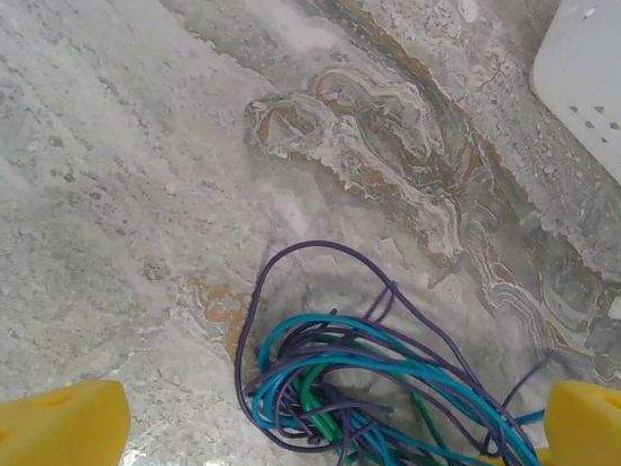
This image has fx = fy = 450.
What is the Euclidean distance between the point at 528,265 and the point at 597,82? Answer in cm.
Around 8.3 centimetres.

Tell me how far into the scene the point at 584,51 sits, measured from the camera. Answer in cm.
Around 15.9 centimetres.

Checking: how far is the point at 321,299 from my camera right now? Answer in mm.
161 millimetres, roughly.

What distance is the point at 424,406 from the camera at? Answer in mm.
Close to 179 millimetres.

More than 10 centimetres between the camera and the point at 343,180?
yes

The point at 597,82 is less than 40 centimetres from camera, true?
yes

